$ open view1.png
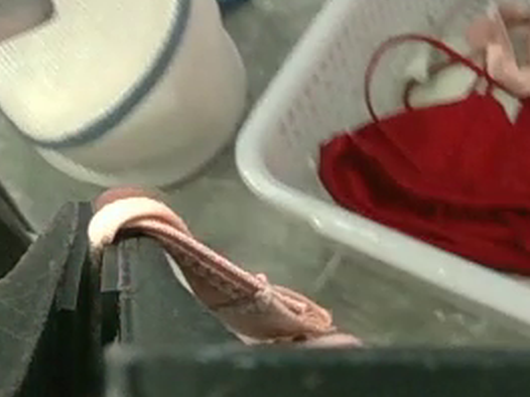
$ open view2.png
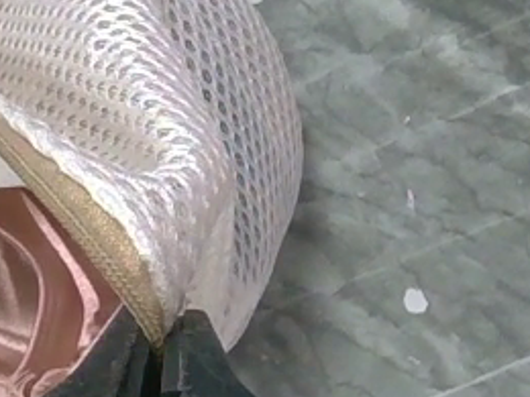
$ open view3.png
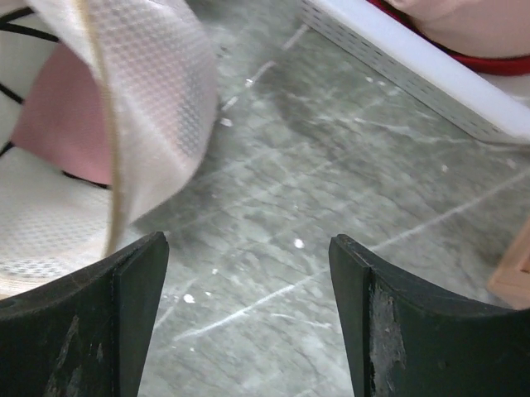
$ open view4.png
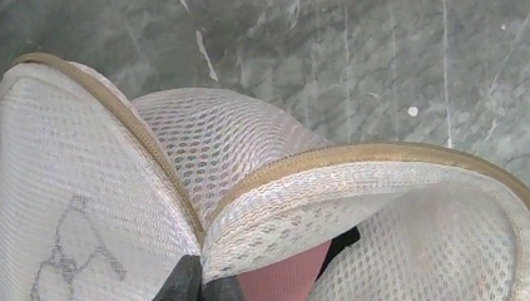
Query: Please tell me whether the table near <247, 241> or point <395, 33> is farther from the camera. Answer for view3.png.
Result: The table near <247, 241>
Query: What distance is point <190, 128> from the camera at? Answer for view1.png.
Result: Around 54.7 cm
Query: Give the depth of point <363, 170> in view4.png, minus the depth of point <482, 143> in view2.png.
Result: -11.8 cm
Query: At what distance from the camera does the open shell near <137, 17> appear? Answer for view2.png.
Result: Around 19.1 cm
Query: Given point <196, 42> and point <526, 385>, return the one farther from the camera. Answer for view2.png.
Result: Point <526, 385>
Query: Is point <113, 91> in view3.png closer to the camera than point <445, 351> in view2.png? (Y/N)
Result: Y
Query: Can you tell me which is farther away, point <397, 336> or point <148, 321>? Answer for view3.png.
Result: Point <148, 321>
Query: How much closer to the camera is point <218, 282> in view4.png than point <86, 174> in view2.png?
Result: 3.9 cm
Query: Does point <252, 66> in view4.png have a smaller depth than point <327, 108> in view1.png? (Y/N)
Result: Y
